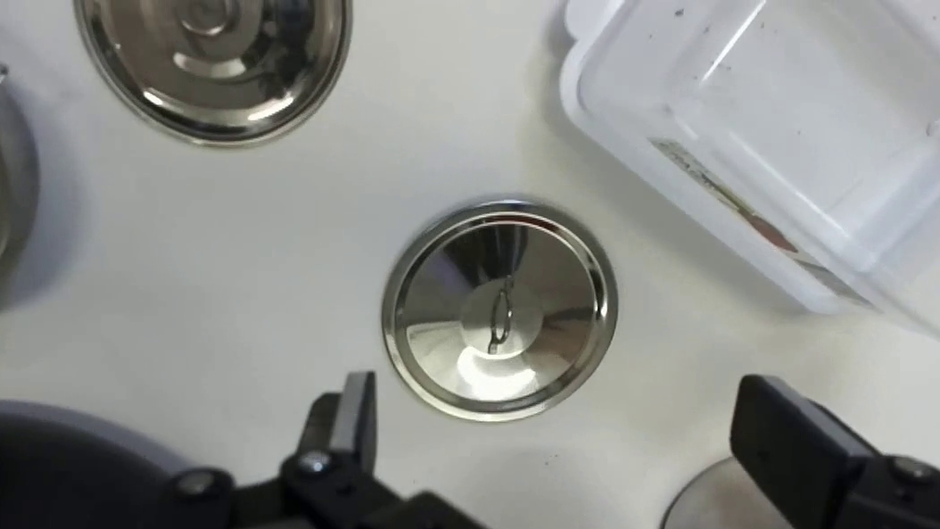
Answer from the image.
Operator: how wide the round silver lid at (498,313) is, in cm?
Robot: about 10.1 centimeters
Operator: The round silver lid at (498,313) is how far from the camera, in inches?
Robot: about 11.1 inches
